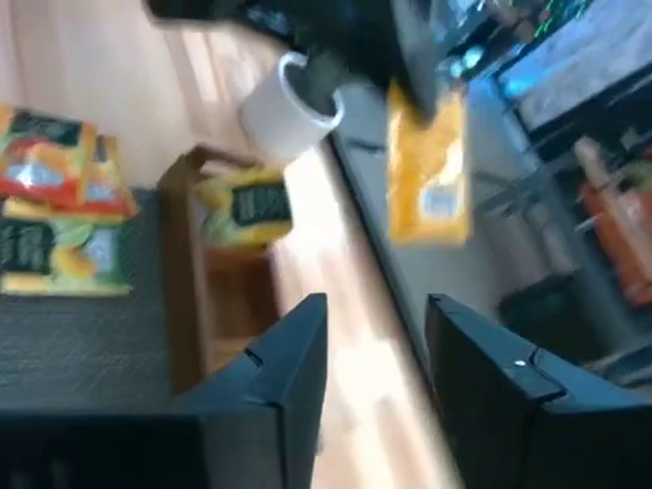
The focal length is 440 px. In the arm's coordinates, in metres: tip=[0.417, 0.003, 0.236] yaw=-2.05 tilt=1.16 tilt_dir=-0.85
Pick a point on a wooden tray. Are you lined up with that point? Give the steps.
Wooden tray: pixel (220, 294)
Spot straight below the gripper: (93, 471)
Gap right in the picture ≈ 0.055 m
Gap up in the picture ≈ 0.142 m
Picture right, in the arm's axes = (cos(yaw), sin(yaw)) = (cos(-2.05), sin(-2.05)) = (-0.461, -0.887)
Picture up, in the arm's axes = (-sin(yaw), cos(yaw)) = (0.887, -0.461)
Move = gap right × picture right + gap up × picture up = 0.055 × (-0.461, -0.887) + 0.142 × (0.887, -0.461) = (0.101, -0.114) m
Target = tip + move = (0.417, 0.003) + (0.101, -0.114) = (0.518, -0.111) m
Distance to move = √(0.101² + (-0.114)²) = 0.152 m
Lined up (within 0.02 m)? 0.152 ≥ 0.02, so no
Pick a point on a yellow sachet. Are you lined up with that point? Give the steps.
Yellow sachet: pixel (429, 175)
Spot straight below the gripper: (93, 471)
Gap right in the picture ≈ 0.039 m
Gap up in the picture ≈ 0.082 m
Picture right, in the arm's axes = (cos(yaw), sin(yaw)) = (cos(-2.05), sin(-2.05)) = (-0.461, -0.887)
Picture up, in the arm's axes = (-sin(yaw), cos(yaw)) = (0.887, -0.461)
Move = gap right × picture right + gap up × picture up = 0.039 × (-0.461, -0.887) + 0.082 × (0.887, -0.461) = (0.055, -0.072) m
Target = tip + move = (0.417, 0.003) + (0.055, -0.072) = (0.472, -0.069) m
Distance to move = √(0.055² + (-0.072)²) = 0.091 m
Lined up (within 0.02 m)? 0.091 ≥ 0.02, so no
